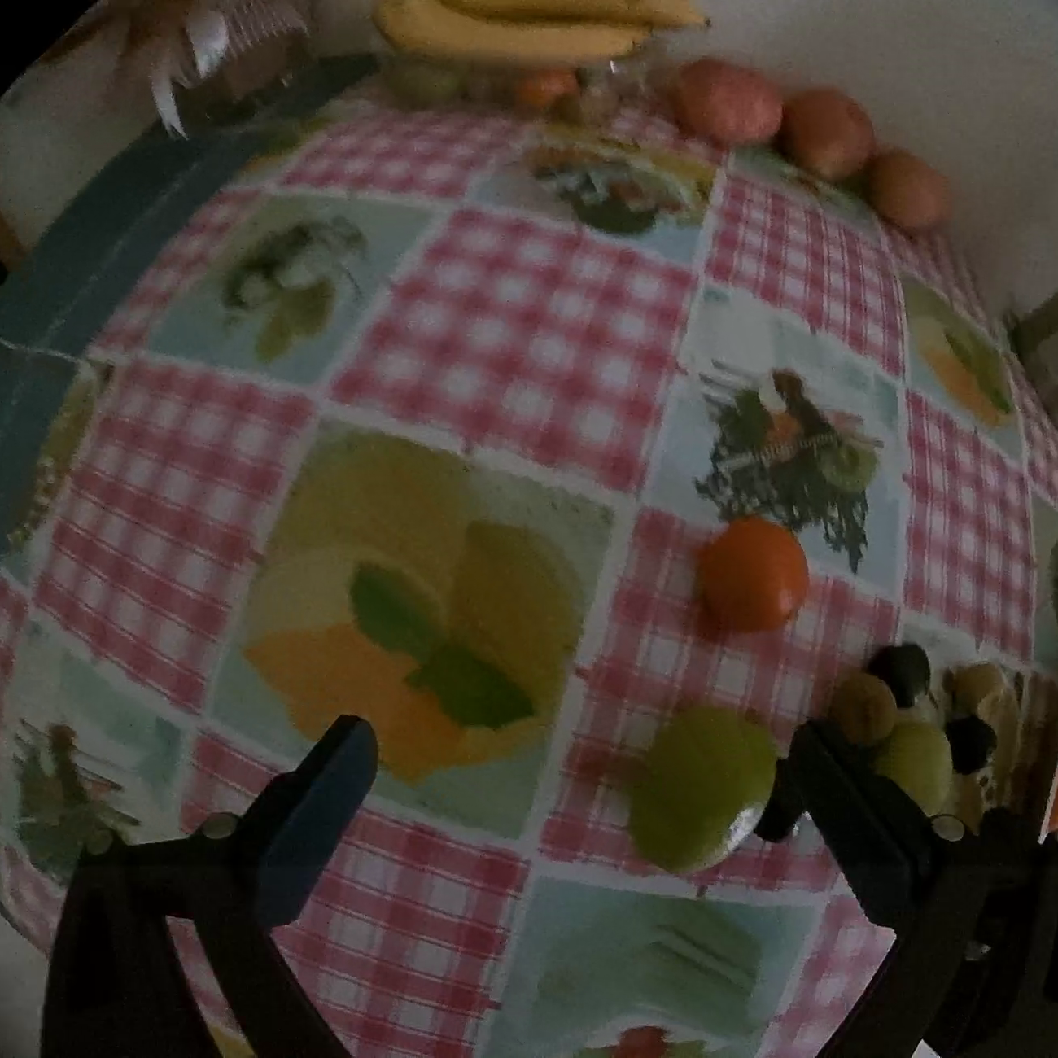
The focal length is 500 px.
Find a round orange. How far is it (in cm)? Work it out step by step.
Position in the image: (754, 582)
Endpoints: (741, 518), (764, 630)
Size in the image = sqrt((764 - 741)^2 + (630 - 518)^2) = 114 px
Physical size ≈ 3.6 cm
Depth = focal length * physical size / size in the image = 500 * 3.6 / 114 = 15.8 cm
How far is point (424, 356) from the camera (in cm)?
17.5
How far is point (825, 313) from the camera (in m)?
0.215
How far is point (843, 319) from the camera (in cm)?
21.7
